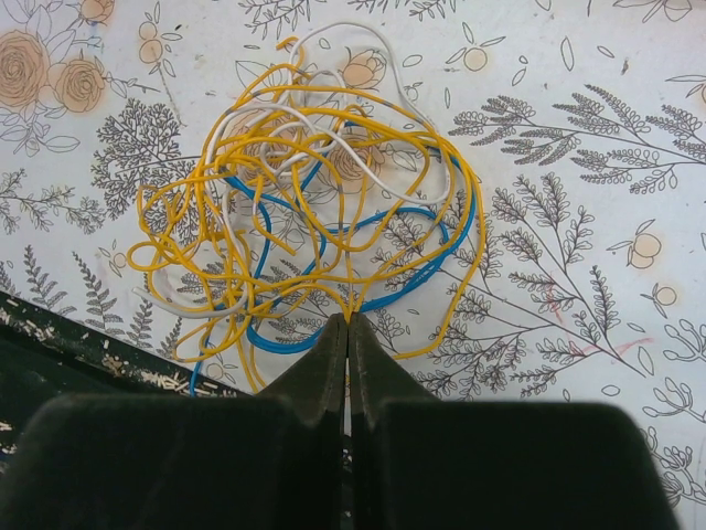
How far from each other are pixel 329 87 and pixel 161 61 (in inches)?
3.40

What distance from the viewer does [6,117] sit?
22.5 cm

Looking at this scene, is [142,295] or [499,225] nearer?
[499,225]

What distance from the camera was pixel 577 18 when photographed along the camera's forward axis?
0.167m

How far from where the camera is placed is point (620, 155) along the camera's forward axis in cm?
16.5

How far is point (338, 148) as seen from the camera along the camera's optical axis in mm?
188

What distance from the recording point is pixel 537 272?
0.172m

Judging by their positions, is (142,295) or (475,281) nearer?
(475,281)

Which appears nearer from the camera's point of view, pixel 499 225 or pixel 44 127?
pixel 499 225

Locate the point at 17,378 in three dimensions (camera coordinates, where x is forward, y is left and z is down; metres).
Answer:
(0.234, 0.184, 0.059)

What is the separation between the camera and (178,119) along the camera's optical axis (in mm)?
204

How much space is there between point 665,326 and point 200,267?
19.6 centimetres

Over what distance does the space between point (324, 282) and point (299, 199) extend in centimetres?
3.7

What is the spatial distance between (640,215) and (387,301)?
0.338 ft

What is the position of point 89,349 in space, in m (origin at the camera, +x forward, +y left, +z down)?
(0.239, 0.146, 0.044)

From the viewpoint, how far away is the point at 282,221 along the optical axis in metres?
0.194

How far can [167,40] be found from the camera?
204 millimetres

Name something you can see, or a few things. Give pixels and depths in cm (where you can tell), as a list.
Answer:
- cables (310, 188)
- floral table (574, 133): 16.8 cm
